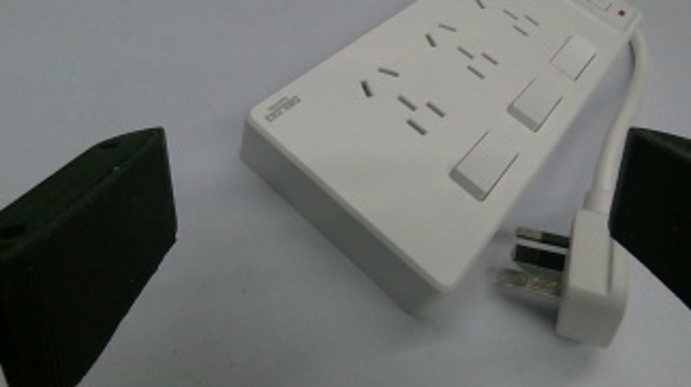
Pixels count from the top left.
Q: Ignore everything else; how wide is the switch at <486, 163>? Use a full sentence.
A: The span of the switch at <486, 163> from edge to edge is 14 millimeters.
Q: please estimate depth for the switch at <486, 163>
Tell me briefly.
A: The camera depth at the switch at <486, 163> is 162 millimeters.
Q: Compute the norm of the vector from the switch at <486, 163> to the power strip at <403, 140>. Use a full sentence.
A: The power strip at <403, 140> lies at a distance from the switch at <486, 163> of about 30 millimeters.
